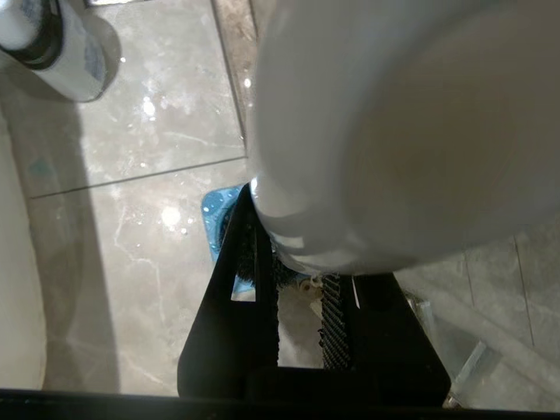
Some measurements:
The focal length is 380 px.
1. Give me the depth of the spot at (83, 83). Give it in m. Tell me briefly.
Looking through the camera, the spot at (83, 83) is about 0.434 meters away.
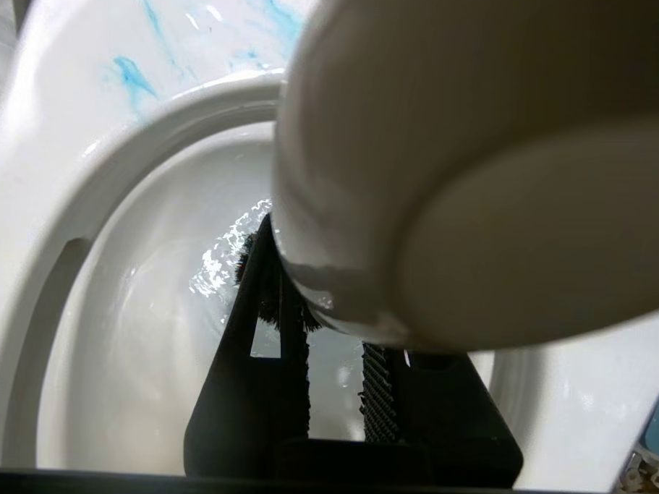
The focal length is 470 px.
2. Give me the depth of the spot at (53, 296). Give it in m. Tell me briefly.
Looking through the camera, the spot at (53, 296) is about 0.263 meters away.
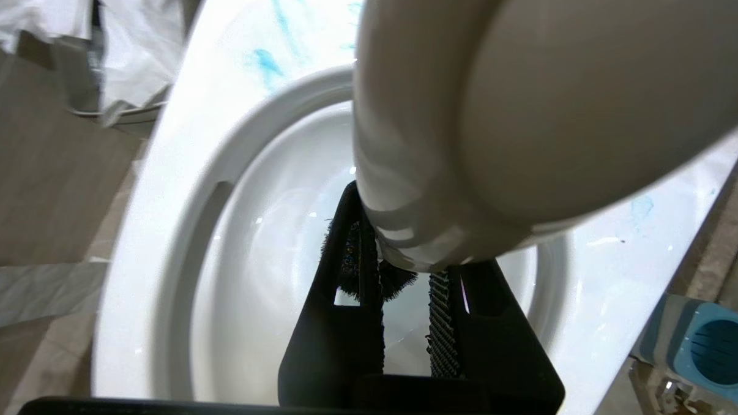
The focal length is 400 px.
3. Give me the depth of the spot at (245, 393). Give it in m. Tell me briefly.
Looking through the camera, the spot at (245, 393) is about 0.371 meters away.
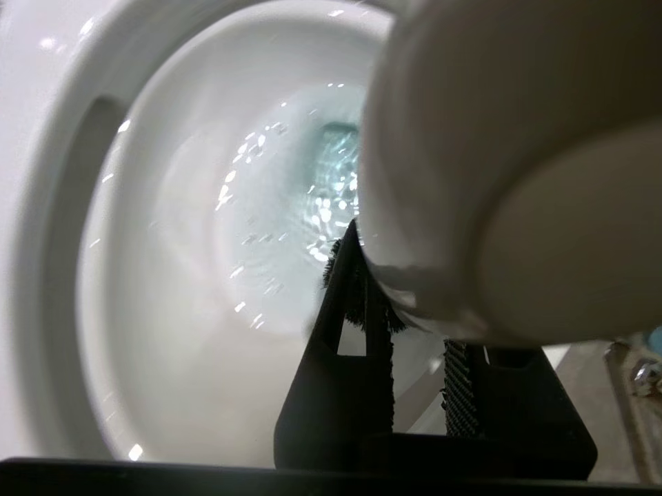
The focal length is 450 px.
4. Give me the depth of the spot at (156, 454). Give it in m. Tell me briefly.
Looking through the camera, the spot at (156, 454) is about 0.344 meters away.
